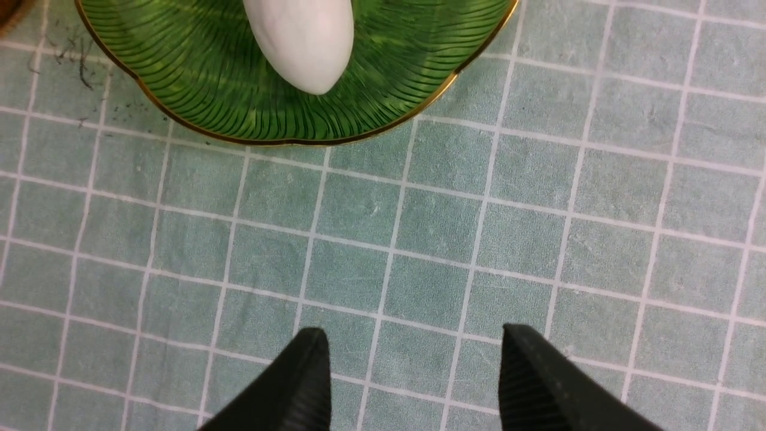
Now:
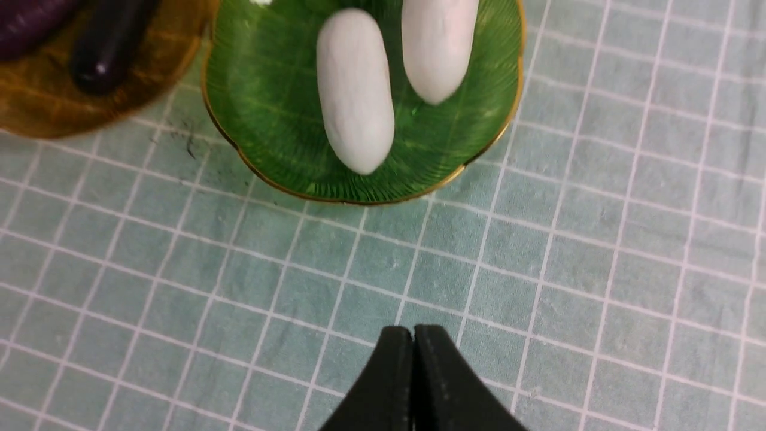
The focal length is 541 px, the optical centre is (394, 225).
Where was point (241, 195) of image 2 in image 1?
[160, 135]
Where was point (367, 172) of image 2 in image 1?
[323, 91]
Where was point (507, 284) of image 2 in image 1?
[525, 221]
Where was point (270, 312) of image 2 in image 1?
[224, 283]
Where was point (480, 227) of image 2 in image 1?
[485, 148]
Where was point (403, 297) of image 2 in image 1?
[391, 250]
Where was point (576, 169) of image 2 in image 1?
[615, 51]
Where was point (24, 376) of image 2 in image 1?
out of view
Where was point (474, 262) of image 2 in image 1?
[479, 197]
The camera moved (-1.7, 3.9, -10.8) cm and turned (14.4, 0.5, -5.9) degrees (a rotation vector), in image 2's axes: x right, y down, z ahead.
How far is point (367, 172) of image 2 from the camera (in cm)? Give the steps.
Same point in image 1: (323, 91)
Lens distortion: small
Without the rotation = (323, 91) rotated by (-14.4, -0.5, 5.9) degrees = (327, 223)
Disparity in y = 223 - 172 = 51 px
Pixels from centre = 223 - 225 = -2 px
Depth = (focal length * move down - pixels from centre * move ahead) / disparity = (541 * 3.9 - (-2) * (-10.8)) / 51 = (2109.9 - 21.6) / 51 = 2088.3 / 51 = 40.9 cm
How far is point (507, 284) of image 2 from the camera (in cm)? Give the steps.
Same point in image 1: (525, 221)
Lens distortion: small
Without the rotation = (525, 221) rotated by (-14.4, -0.5, 5.9) degrees = (517, 373)
Disparity in y = 373 - 284 = 89 px
Pixels from centre = 373 - 225 = 148 px
Depth = (focal length * move down - pixels from centre * move ahead) / disparity = (541 * 3.9 - 148 * (-10.8)) / 89 = (2109.9 - (-1598.4)) / 89 = 3708.3 / 89 = 41.7 cm
